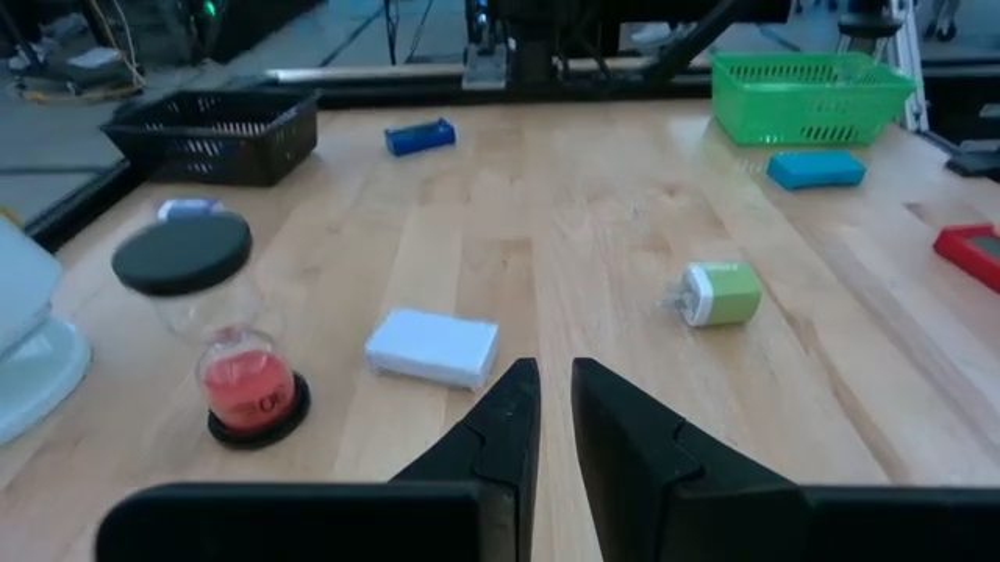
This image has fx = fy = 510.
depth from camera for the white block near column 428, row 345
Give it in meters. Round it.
roughly 0.25 meters
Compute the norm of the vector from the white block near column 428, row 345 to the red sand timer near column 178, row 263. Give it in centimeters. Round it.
roughly 12 centimeters
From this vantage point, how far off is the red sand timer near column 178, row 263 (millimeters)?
roughly 173 millimeters
